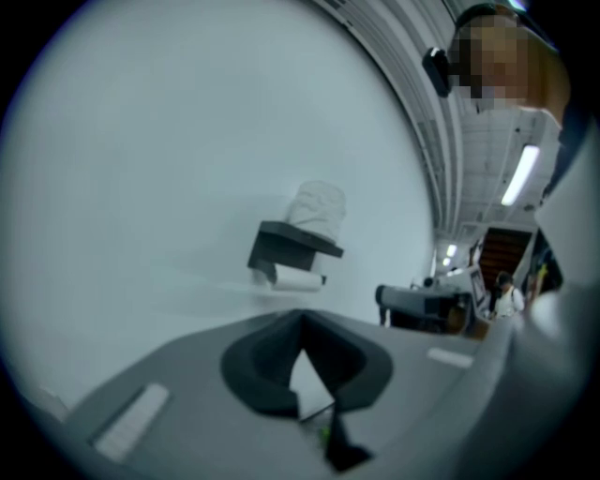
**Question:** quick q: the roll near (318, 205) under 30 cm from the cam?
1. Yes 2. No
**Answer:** 1.

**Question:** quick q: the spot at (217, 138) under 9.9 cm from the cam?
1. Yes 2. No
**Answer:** 2.

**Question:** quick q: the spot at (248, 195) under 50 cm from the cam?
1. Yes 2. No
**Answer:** 1.

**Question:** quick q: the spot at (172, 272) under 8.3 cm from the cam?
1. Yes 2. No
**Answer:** 2.

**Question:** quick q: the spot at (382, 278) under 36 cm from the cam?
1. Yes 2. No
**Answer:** 2.

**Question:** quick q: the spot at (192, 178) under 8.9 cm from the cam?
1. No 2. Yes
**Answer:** 1.

